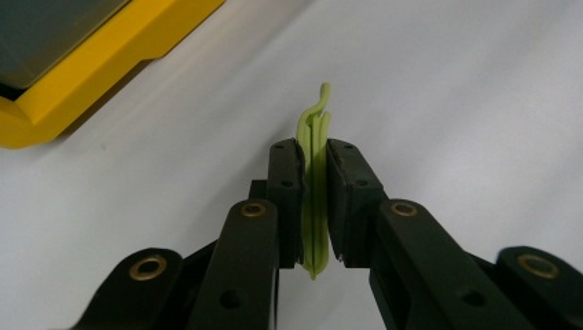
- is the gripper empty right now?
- no, it's holding something
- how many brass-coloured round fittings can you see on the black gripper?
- there are four brass-coloured round fittings.
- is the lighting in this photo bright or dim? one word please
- dim
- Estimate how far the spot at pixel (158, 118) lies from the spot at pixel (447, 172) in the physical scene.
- About 14.5 cm
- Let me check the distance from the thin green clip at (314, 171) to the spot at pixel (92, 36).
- About 12.1 cm
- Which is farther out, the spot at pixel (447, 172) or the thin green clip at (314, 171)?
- The spot at pixel (447, 172)
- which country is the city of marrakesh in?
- morocco
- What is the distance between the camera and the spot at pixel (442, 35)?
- About 15.5 cm
